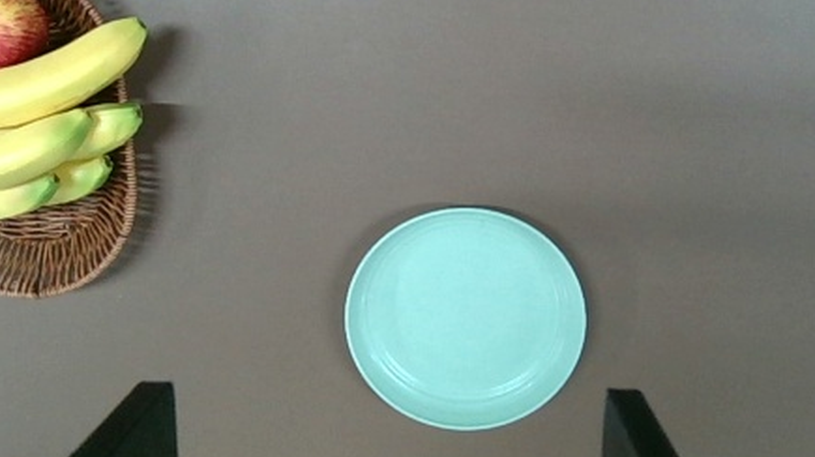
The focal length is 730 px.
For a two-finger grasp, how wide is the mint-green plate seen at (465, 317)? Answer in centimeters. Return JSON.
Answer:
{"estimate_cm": 20.2}
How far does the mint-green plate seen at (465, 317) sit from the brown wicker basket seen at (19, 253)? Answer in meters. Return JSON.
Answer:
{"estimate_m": 0.383}
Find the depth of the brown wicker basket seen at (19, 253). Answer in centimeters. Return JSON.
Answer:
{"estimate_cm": 61.3}
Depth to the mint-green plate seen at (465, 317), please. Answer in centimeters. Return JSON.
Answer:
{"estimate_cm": 62.1}
